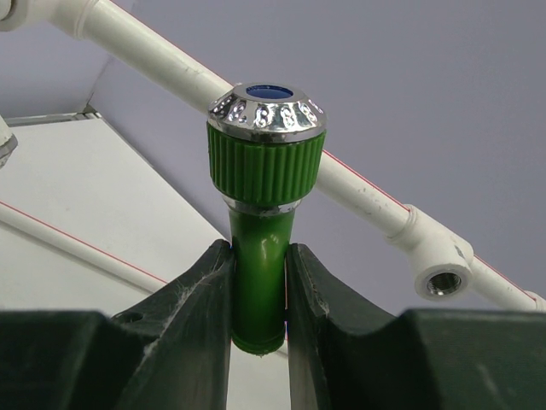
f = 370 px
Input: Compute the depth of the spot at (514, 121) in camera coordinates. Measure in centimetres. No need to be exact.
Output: ~55 centimetres.
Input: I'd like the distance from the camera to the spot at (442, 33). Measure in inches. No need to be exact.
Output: ~22 inches.
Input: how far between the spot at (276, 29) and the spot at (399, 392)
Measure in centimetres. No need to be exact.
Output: ~68 centimetres.
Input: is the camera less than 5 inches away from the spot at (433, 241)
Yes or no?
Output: No.
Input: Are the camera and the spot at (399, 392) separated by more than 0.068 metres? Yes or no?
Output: No.
